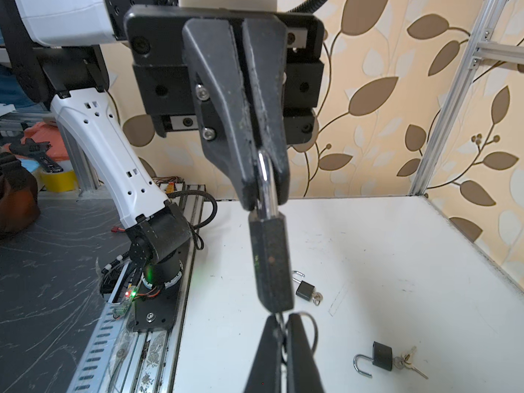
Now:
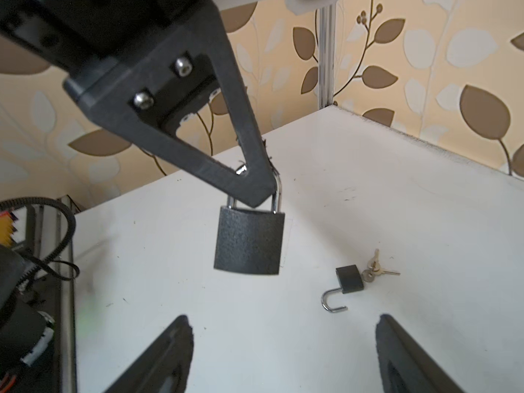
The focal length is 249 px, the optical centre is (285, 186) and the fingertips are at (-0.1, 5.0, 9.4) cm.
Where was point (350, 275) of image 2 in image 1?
[384, 354]
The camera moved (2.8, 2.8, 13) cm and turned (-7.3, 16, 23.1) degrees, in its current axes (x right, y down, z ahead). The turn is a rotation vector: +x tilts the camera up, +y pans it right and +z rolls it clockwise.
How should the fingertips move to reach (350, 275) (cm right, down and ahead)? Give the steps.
Same point in image 1: (384, 354)
Lens distortion: small
Without the rotation = (384, 354) rotated by (7.3, -16, -23.1) degrees = (350, 269)
Disparity in y = 269 − 275 = -6 px, too small to triangulate
Depth ≈ 33.0 cm
Right of the camera ≈ 8.7 cm
Down from the camera ≈ 11.0 cm
Offset = (right, down, depth) − fingertips = (8.7, 11.0, 33.0) − (-0.1, 5.0, 9.4) = (8.8, 6.0, 23.6) cm
Between the fingers? no
